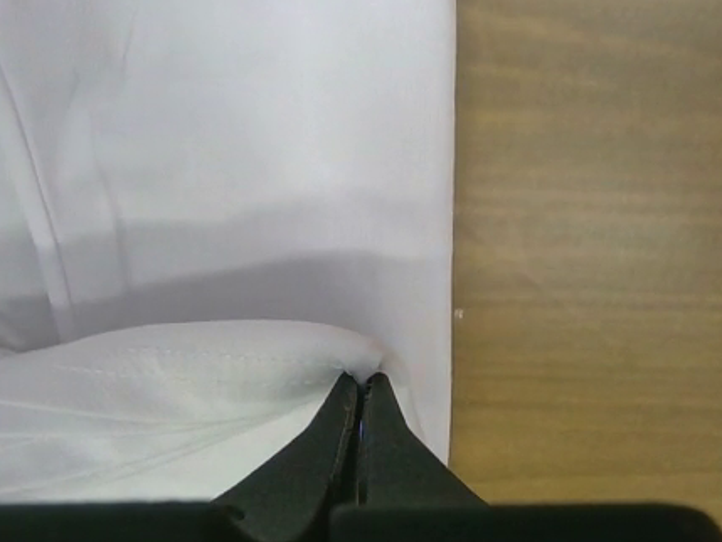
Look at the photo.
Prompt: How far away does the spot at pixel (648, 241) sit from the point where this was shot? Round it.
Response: That's 19 cm.

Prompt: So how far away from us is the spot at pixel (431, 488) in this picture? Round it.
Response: The spot at pixel (431, 488) sits about 8 cm away.

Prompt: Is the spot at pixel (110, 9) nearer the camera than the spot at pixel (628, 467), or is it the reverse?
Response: The spot at pixel (110, 9) sits closer.

